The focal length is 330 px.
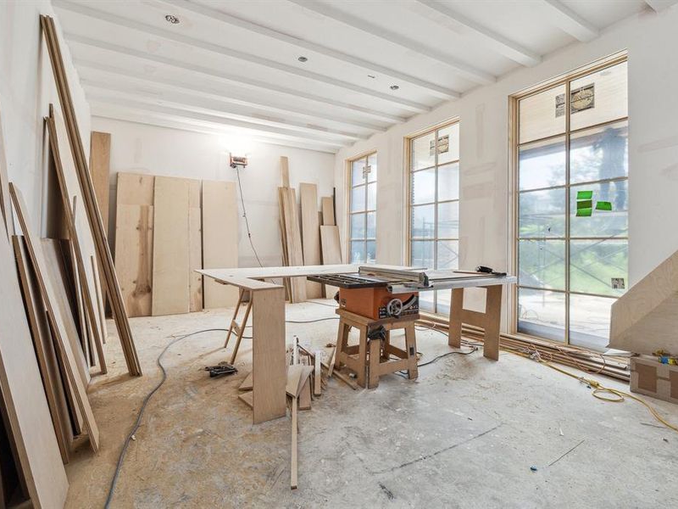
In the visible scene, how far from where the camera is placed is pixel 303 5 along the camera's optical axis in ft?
8.48

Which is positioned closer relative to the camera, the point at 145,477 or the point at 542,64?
the point at 145,477

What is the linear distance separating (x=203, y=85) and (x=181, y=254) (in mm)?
2412

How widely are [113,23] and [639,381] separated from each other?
4932 mm

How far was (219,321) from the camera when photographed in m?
4.52

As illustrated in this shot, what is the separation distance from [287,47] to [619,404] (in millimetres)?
3962

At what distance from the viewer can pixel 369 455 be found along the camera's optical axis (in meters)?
1.67

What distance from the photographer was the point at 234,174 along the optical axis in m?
5.87

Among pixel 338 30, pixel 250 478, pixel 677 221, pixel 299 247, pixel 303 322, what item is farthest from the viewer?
pixel 299 247

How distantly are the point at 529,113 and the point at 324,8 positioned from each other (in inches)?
95.6

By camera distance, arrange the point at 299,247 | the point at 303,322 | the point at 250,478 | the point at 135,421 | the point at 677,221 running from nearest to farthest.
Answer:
1. the point at 250,478
2. the point at 135,421
3. the point at 677,221
4. the point at 303,322
5. the point at 299,247

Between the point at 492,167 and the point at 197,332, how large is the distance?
3.93 meters

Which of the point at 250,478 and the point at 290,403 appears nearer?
the point at 250,478

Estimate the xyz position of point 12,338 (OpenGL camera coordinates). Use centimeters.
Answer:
(-119, -31, -124)

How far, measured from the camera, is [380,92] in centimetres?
420

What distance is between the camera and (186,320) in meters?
4.60

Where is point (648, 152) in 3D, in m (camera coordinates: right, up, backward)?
(2.45, 0.81, -2.54)

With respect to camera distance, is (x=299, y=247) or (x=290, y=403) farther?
(x=299, y=247)

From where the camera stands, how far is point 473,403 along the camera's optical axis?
2229 millimetres

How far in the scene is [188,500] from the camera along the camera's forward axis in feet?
4.55

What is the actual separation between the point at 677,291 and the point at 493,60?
268 cm

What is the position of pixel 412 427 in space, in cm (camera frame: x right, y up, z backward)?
(43, -101, -193)

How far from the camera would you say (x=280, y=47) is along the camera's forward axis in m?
3.22
